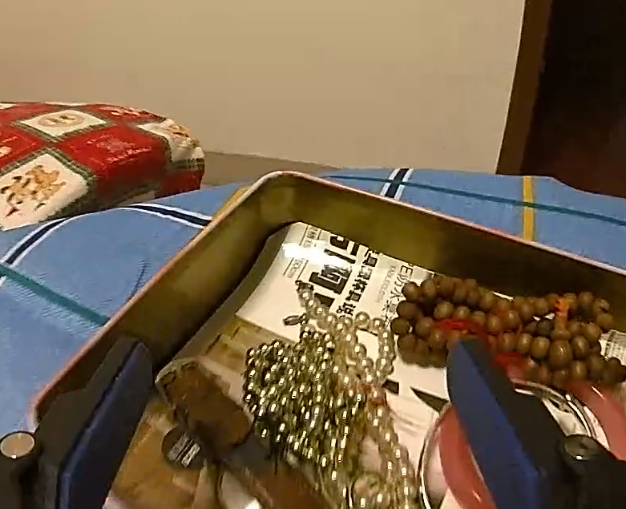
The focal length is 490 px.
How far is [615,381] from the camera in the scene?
16.3cm

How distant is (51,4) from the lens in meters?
1.19

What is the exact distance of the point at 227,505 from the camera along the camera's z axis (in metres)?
0.14

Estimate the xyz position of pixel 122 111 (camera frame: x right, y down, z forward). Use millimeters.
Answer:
(-215, -160, 511)

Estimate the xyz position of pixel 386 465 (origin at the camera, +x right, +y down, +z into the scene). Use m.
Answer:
(0.024, 0.068, 0.148)

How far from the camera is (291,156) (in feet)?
4.46

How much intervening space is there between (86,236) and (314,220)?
11.6 cm

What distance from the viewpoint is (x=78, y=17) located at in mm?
1202

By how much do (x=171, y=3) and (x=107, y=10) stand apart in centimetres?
21.0

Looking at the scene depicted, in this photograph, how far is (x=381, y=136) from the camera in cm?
126.2

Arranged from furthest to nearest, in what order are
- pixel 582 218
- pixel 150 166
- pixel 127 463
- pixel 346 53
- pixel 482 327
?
pixel 346 53
pixel 150 166
pixel 582 218
pixel 482 327
pixel 127 463

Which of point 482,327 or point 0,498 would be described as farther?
point 482,327

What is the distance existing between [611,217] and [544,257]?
115 millimetres

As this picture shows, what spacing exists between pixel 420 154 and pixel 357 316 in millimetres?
1137

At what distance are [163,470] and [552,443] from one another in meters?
0.12

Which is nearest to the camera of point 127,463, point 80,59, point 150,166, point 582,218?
point 127,463

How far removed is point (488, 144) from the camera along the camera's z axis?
1204 millimetres

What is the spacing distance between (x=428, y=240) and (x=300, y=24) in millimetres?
1074

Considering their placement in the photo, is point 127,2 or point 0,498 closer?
point 0,498

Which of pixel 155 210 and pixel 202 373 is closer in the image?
pixel 202 373

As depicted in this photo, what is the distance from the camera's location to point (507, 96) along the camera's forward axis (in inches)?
43.71

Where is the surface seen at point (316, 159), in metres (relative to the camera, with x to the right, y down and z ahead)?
(0.009, -0.262, 1.346)

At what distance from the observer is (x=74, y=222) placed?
0.24m
